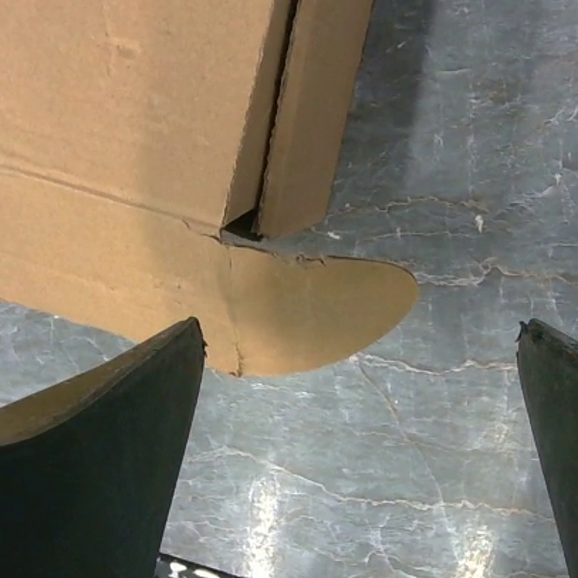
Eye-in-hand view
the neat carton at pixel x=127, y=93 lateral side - left
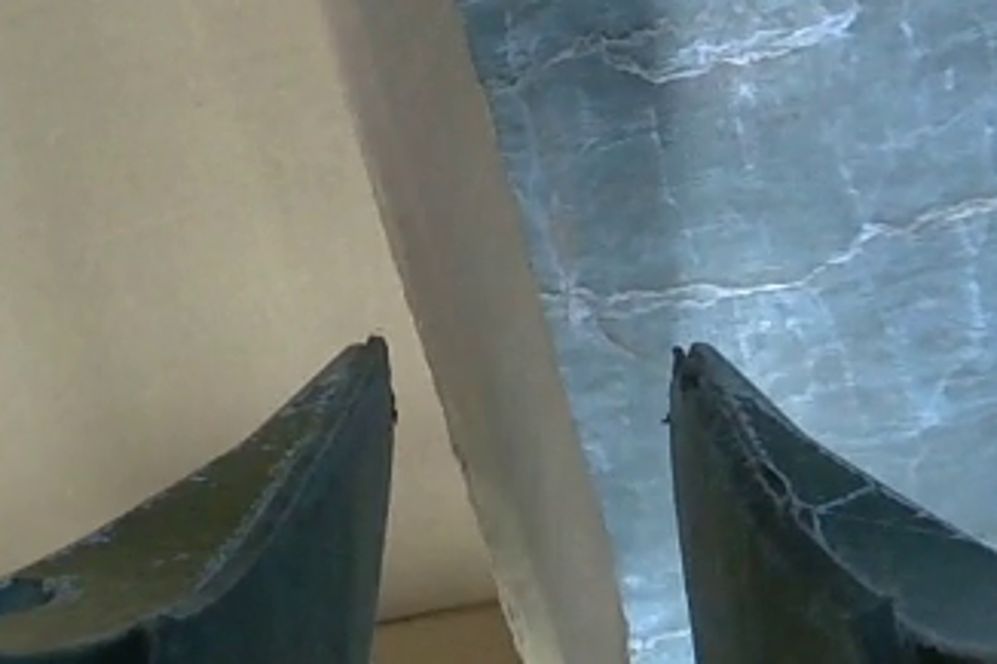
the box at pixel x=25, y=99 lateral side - left
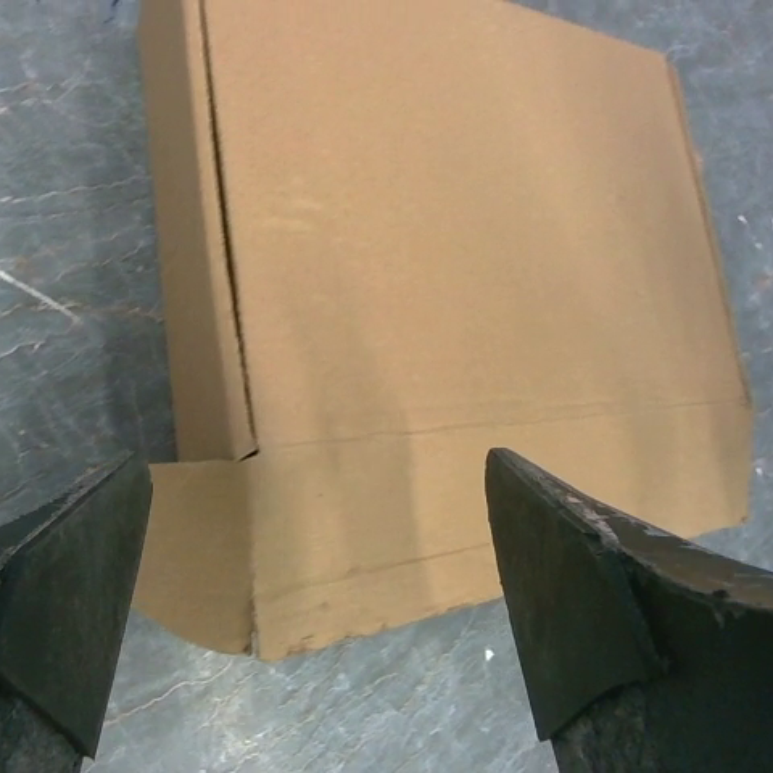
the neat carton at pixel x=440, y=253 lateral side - right
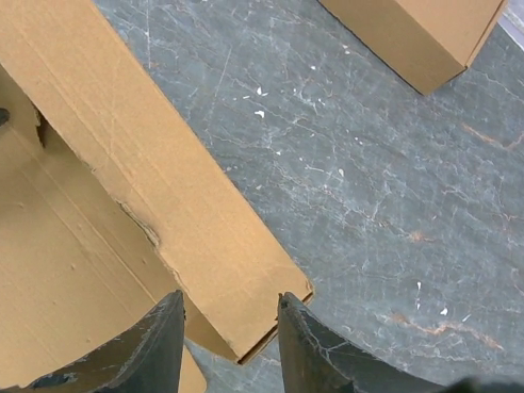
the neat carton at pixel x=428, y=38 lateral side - right
